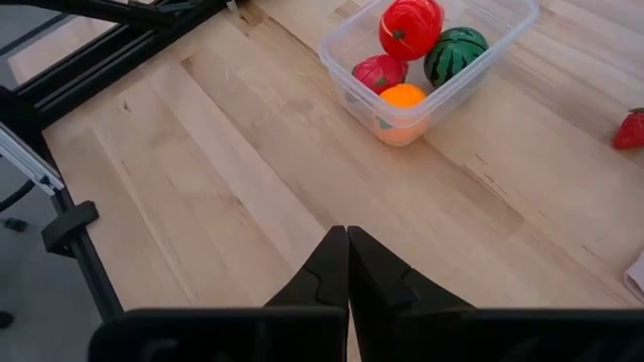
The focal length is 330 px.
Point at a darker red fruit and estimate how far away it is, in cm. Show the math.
Location: (379, 73)
Edge pixels: (374, 56), (389, 88)
Span in pixels = √((389 − 374)² + (88 − 56)²) = 35 px
Real span ≈ 3.7 cm
Distance from the camera = focal length × real span / span in pixels = 330 × 3.7 / 35 = 34.9 cm
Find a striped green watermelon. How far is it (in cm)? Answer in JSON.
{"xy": [454, 52], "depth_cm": 30.1}
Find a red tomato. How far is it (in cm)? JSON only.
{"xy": [410, 28], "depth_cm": 29.6}
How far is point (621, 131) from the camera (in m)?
0.294
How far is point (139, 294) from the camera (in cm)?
31.5
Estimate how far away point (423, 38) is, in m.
0.299
